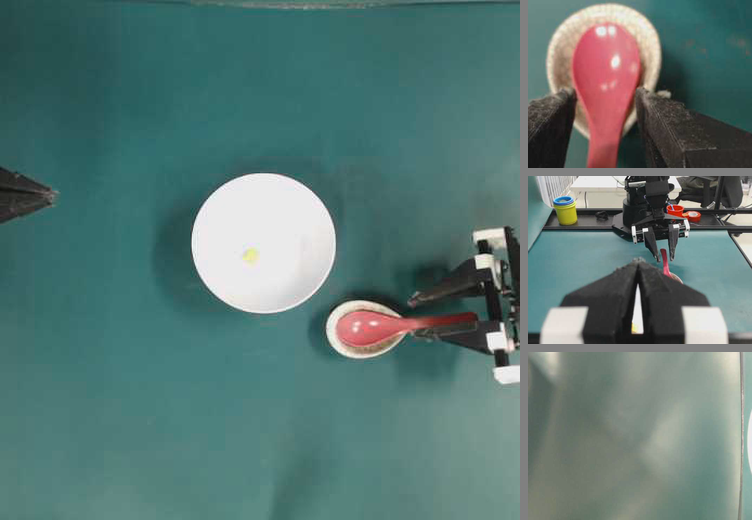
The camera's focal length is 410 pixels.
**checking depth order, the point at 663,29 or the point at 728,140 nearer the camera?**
The point at 728,140.

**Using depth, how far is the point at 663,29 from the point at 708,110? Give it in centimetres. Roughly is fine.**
About 7 centimeters.

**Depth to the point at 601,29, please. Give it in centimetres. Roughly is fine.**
About 23 centimeters.

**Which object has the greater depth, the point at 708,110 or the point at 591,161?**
The point at 708,110.

